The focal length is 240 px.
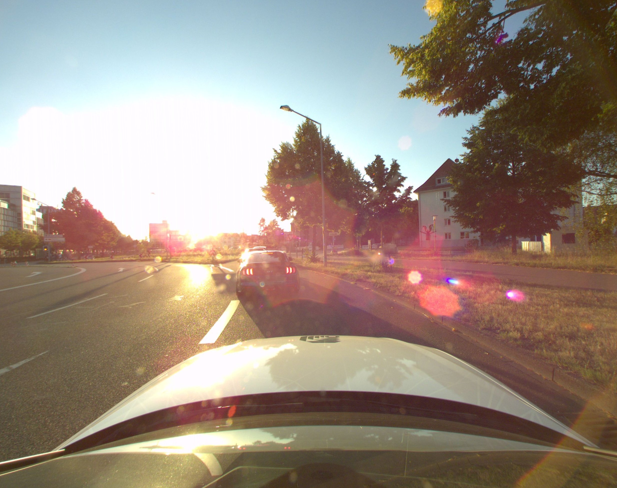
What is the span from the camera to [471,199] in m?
14.3

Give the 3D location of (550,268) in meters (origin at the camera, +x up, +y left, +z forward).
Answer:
(-1.03, -10.50, 10.14)

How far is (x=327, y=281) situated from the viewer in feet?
33.2

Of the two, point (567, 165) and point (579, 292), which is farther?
point (567, 165)

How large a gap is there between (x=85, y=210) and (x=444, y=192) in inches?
2865

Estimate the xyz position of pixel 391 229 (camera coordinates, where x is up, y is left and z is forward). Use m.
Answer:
(3.86, -22.61, 65.22)

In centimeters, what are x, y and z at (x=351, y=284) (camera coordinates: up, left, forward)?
(-150, -165, 909)

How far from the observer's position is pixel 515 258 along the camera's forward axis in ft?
43.0

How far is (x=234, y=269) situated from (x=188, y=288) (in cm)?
750

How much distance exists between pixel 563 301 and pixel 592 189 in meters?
16.7

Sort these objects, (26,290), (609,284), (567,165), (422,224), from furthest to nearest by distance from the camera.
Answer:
(422,224) > (567,165) > (26,290) > (609,284)

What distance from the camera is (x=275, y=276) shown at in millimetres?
6736

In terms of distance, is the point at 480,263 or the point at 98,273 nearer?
the point at 480,263

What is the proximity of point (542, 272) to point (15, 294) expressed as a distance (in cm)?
1909

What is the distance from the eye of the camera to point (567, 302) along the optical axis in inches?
202

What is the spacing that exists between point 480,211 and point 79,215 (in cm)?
6896

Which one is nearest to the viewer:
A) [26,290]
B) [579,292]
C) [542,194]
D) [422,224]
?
[579,292]

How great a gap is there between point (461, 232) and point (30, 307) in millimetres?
53120

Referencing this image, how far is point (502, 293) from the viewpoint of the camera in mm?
6003

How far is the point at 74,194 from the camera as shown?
52.9 meters

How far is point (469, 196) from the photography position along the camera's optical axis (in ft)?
46.5

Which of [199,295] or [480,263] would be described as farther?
[480,263]

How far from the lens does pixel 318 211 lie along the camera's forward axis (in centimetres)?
1997
